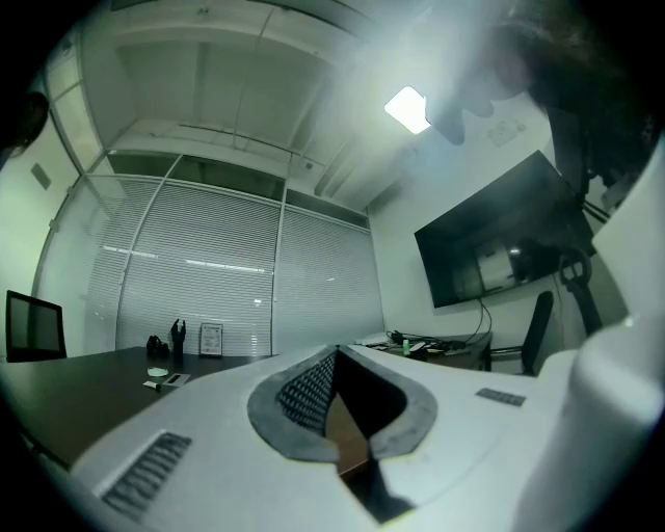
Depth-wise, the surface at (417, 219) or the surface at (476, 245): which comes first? the surface at (476, 245)
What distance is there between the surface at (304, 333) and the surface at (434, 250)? about 135 centimeters
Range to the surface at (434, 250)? about 122 centimeters
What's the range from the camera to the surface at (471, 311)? about 106 centimeters
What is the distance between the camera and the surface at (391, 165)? about 156 centimeters
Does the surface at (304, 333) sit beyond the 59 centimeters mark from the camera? yes
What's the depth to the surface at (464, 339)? about 90 centimeters
